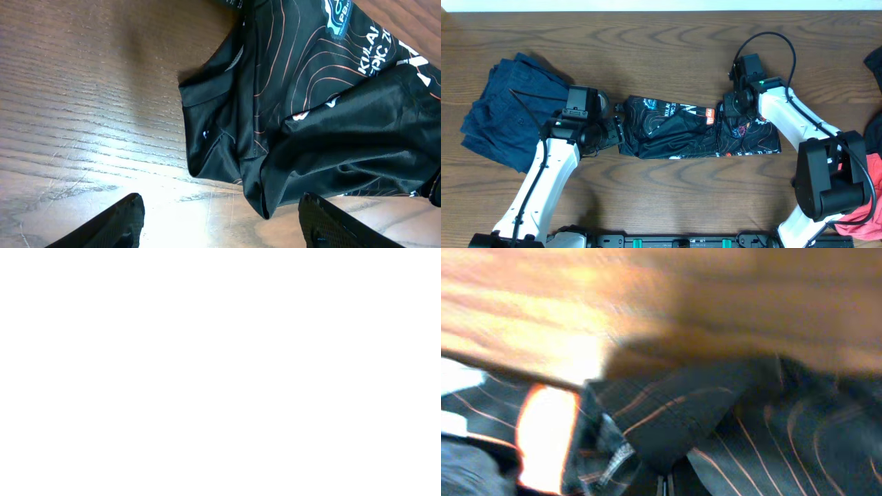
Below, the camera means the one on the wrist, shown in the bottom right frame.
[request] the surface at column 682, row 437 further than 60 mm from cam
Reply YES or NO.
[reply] YES
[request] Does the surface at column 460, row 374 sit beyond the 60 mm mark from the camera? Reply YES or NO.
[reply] YES
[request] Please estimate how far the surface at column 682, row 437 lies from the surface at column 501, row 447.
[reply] roughly 97 mm
